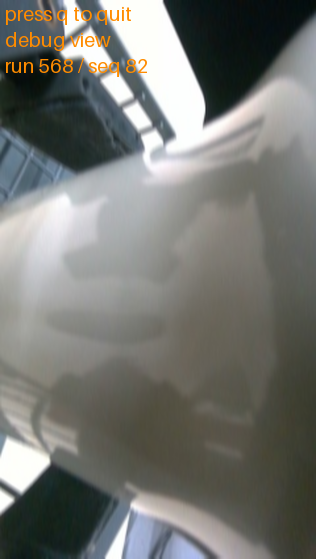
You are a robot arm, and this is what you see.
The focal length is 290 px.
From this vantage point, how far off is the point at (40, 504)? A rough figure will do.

~7 cm

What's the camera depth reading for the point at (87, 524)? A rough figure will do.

~6 cm

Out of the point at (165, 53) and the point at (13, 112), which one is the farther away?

the point at (165, 53)

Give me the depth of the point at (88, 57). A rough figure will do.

~27 cm

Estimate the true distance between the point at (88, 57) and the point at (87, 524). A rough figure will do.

~34 cm

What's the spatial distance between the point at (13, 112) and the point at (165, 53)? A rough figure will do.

~43 cm

